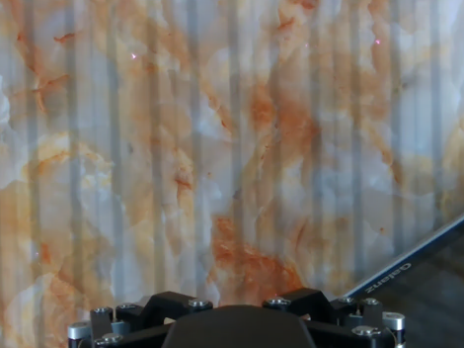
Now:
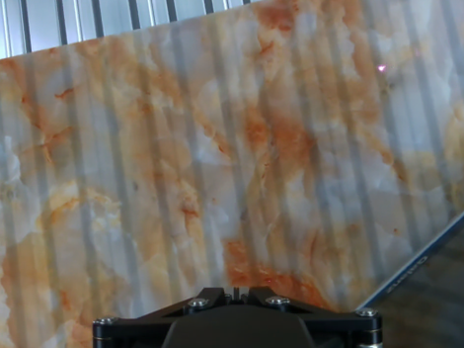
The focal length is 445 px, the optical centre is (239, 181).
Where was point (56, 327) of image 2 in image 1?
[34, 278]
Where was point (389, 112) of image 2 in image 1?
[397, 111]
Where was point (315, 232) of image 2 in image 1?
[304, 221]
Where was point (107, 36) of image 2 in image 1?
out of view
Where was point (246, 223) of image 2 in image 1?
[238, 202]
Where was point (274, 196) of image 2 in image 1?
[270, 179]
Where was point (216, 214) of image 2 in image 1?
[210, 188]
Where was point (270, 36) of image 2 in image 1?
[292, 11]
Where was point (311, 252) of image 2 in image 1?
[298, 239]
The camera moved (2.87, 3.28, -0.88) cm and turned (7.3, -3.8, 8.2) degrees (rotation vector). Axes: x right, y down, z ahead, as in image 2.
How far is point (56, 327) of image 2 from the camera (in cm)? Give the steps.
Match in image 1: (34, 278)
Lens distortion: small
With the camera's turn undone = (34, 278) rotated by (-7.3, 3.8, -8.2) degrees = (81, 363)
Shift in y = 363 - 327 = 36 px
Pixels from centre = 363 - 181 = 182 px
Depth = (focal length · move down - pixels from centre · move ahead) / shift = (445 · 3.28 - 182 · (-0.88)) / 36 = (1459.6 - (-160.16)) / 36 = 1619.76 / 36 = 45.0 cm
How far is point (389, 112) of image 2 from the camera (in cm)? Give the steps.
Match in image 1: (397, 111)
Lens distortion: small
With the camera's turn undone = (397, 111) rotated by (-7.3, 3.8, -8.2) degrees = (421, 143)
Shift in x = 421 - 389 = 32 px
Pixels from centre = 421 - 239 = 182 px
Depth = (focal length · move right - pixels from centre · move ahead) / shift = (445 · 2.87 - 182 · (-0.88)) / 32 = (1277.15 - (-160.16)) / 32 = 1437.31 / 32 = 44.9 cm
